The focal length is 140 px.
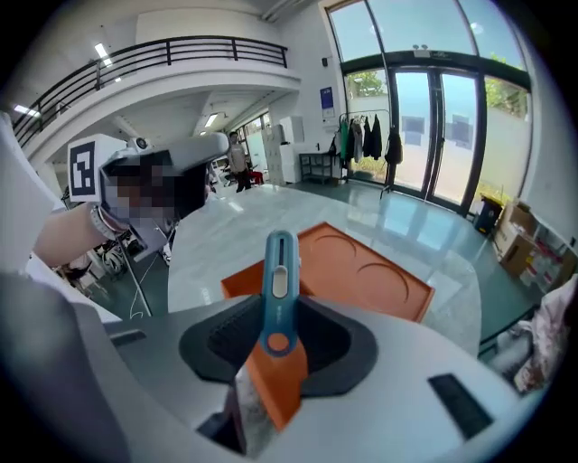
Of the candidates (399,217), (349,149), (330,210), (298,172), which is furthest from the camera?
(298,172)

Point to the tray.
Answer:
(361, 272)

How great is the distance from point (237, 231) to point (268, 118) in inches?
184.54

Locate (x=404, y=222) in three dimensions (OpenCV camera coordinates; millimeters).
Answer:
(1610, -110, 1478)

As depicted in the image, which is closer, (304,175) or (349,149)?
(349,149)

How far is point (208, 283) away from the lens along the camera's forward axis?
0.959 feet

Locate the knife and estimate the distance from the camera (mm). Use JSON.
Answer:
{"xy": [278, 272], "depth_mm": 104}

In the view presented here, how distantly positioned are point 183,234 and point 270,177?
13.456ft

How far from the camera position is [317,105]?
7.472ft

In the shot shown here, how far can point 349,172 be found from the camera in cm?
291.7

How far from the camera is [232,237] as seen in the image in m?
0.442

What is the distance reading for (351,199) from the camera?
2.224 m

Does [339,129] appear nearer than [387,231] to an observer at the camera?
No

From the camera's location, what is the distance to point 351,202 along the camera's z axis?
6.979 feet

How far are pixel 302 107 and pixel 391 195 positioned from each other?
2.780m

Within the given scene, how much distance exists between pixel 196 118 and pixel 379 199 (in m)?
5.306

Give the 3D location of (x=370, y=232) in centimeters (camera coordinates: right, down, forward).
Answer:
(25.0, 0.5, 35.4)

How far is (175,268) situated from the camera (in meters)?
0.348

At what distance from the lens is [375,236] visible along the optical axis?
338 millimetres
